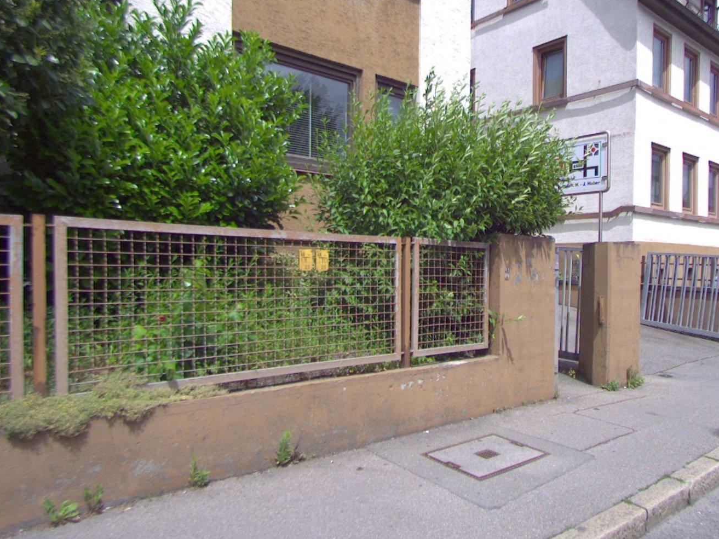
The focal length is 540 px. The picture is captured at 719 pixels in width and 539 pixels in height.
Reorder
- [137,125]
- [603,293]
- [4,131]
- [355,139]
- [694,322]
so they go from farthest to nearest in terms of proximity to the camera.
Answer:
1. [694,322]
2. [603,293]
3. [355,139]
4. [137,125]
5. [4,131]

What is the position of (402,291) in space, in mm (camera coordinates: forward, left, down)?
(4281, -347, 167)

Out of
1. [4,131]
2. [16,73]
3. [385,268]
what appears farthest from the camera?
[385,268]

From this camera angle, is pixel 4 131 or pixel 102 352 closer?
pixel 4 131

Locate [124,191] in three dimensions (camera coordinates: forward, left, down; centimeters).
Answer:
(407, 167, -54)

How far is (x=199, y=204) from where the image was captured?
4.30 metres

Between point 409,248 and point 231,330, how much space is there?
162 centimetres

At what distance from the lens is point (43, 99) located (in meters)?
3.39

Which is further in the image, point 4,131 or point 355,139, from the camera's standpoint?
point 355,139

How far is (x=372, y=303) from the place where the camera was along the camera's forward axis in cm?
504

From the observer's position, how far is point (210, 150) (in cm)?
448

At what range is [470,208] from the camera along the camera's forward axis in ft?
15.0

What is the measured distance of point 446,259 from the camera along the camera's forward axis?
4.73 metres

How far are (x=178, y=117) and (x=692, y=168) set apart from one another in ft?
48.4

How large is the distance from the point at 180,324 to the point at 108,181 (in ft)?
4.24

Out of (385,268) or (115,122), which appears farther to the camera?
(385,268)

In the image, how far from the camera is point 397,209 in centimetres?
477

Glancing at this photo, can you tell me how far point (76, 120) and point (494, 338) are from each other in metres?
3.80

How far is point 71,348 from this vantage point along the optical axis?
3.63 meters

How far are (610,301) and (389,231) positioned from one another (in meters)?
2.87

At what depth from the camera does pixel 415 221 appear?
476 cm

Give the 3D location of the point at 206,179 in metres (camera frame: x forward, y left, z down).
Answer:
(4.34, 1.17, -0.67)

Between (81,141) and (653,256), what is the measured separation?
11058 millimetres
